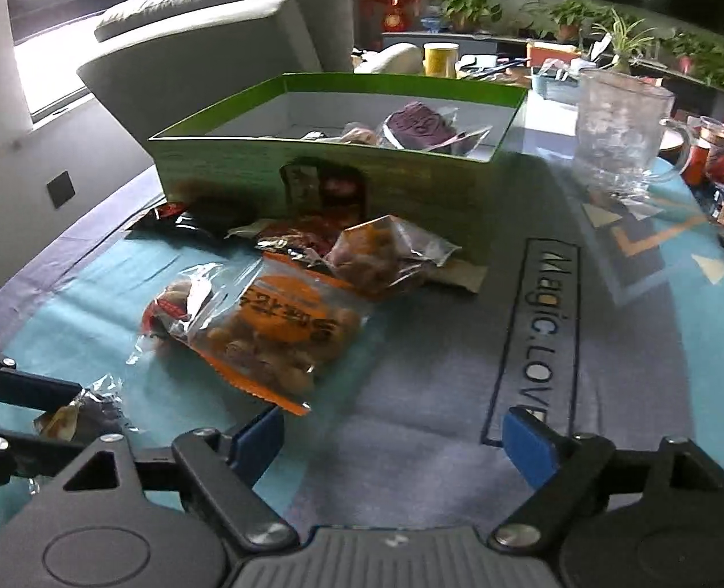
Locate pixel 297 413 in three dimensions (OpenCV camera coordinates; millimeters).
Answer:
(-28, 50, 172)

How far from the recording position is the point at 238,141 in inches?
10.74

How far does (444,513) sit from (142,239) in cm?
30.2

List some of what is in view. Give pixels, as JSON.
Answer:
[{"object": "clear plastic jug", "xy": [624, 129]}]

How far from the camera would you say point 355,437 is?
17.2 centimetres

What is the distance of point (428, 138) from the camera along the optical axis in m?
0.278

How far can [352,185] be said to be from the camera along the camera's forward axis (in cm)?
25.3

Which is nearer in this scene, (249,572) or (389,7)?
(249,572)

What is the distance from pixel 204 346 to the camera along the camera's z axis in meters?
0.175

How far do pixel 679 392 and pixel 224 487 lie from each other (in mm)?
209

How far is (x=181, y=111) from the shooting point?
0.806 m

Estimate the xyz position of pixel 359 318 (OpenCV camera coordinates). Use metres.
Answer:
(-0.001, 0.012, 0.200)

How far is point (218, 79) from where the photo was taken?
69.6 centimetres

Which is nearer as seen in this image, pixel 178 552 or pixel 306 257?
pixel 178 552

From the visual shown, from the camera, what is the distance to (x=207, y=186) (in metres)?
0.315

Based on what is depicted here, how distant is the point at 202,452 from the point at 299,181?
0.213 meters

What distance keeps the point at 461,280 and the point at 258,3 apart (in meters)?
0.614

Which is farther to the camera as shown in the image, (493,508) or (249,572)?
(493,508)
